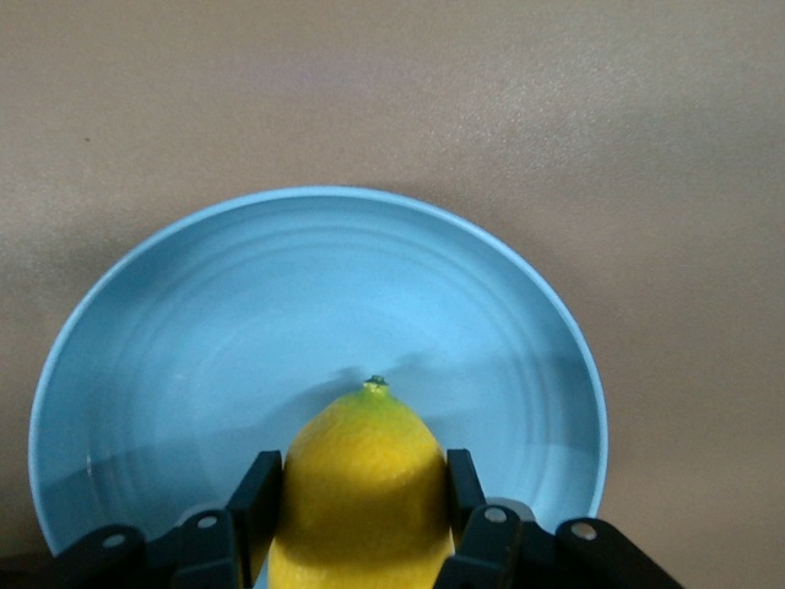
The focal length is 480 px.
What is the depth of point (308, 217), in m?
0.148
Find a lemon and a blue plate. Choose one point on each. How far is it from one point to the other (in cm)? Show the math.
Lemon: at (363, 524), depth ≈ 12.6 cm
Blue plate: at (254, 312), depth ≈ 16.1 cm
Difference in the image plane ≈ 6.8 cm
Depth difference = 16.1 - 12.6 = 3.5 cm
Distance = √(difference in the image plane² + depth difference²) = √(6.8² + 3.5²) = 7.6 cm
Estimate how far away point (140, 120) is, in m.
0.155
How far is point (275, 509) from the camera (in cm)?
14.5
